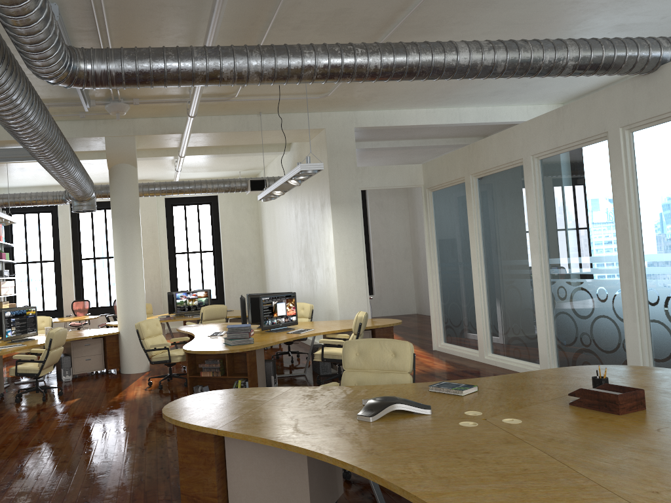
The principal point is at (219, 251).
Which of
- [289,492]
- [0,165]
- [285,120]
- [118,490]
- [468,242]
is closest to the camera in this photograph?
[289,492]

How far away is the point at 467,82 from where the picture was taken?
9288 mm

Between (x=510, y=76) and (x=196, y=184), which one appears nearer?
(x=510, y=76)

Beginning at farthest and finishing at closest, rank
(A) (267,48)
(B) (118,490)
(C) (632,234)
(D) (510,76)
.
(C) (632,234)
(D) (510,76)
(A) (267,48)
(B) (118,490)

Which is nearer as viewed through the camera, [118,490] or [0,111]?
[118,490]

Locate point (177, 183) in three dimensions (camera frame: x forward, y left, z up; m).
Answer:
(12.95, 0.93, 1.51)

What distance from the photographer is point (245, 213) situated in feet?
56.7

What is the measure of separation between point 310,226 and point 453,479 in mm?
9512

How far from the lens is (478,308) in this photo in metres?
9.12

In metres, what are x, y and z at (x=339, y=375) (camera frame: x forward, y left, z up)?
(8.01, -1.66, -1.71)

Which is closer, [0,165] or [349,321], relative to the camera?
[349,321]

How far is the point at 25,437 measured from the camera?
6410 mm

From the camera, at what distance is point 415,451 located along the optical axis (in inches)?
113

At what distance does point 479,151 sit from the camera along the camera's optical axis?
347 inches

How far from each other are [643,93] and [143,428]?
6287mm

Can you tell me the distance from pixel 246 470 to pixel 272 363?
4.26 m

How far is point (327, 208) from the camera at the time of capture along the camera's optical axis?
10648 millimetres

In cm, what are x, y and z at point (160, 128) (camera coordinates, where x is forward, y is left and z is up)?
(1014, 102, 214)

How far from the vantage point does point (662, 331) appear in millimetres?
5915

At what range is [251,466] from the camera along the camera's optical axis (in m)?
3.75

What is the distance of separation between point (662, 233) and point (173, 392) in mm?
6106

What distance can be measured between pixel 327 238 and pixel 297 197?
216 cm

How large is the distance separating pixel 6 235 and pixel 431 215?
11660 millimetres
